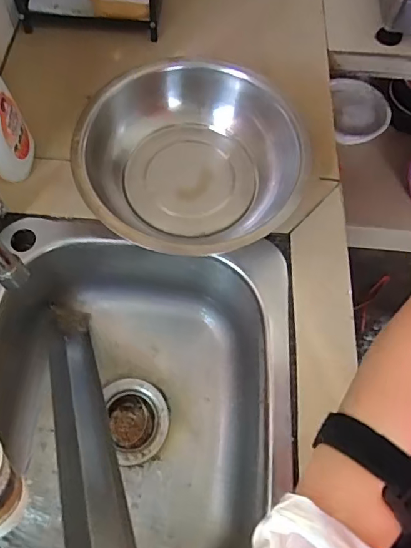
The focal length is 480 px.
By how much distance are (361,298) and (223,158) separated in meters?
0.78

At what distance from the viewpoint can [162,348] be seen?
0.71m

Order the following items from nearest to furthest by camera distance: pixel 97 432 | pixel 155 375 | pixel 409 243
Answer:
pixel 97 432 < pixel 155 375 < pixel 409 243

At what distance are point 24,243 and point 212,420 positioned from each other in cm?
34.6

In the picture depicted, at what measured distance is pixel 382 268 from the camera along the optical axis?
1.30 metres

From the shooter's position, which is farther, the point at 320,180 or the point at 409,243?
the point at 409,243

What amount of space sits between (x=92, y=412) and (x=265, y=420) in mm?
204

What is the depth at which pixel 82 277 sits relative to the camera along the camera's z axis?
2.200 ft

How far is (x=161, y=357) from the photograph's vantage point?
0.71m

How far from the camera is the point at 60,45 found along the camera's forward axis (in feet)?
2.27

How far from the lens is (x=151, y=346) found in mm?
716

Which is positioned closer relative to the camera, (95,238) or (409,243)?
(95,238)

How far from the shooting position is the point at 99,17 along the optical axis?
702 mm

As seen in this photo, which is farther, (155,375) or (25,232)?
(155,375)

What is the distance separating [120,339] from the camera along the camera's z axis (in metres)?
0.72

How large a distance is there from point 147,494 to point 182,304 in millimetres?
248

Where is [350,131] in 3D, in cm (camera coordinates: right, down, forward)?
(38.4, -38.1, 126.6)

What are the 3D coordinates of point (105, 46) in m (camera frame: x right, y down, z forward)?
(-0.155, -0.353, 0.697)

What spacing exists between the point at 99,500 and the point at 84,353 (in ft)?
0.59

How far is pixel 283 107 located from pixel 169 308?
0.33m

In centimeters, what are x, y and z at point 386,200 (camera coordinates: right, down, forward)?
(47.5, -19.9, 128.9)

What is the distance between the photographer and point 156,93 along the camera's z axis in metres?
0.60

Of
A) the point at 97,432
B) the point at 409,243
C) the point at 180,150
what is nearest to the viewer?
the point at 97,432
